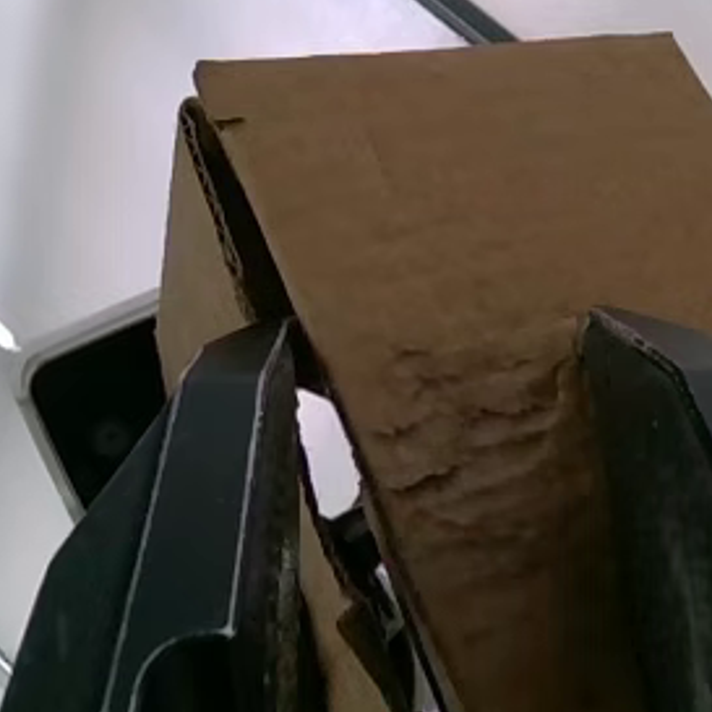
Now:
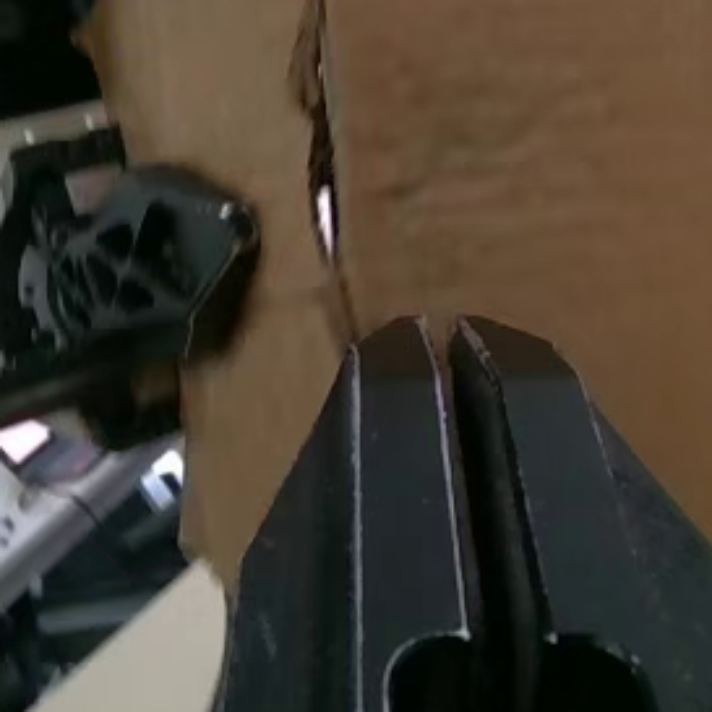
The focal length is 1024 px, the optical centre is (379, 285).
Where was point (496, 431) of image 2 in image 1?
on the gripper
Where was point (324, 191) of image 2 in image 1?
moved
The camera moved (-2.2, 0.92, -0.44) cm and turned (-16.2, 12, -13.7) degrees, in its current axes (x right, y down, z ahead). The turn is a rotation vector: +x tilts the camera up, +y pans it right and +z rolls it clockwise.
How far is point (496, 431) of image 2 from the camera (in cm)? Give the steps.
Match in image 1: it moves with the camera, so can't triangulate
Depth ≈ 7.4 cm
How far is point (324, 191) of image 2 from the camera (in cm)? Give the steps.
Match in image 1: it moved, so can't triangulate
Depth ≈ 10.6 cm
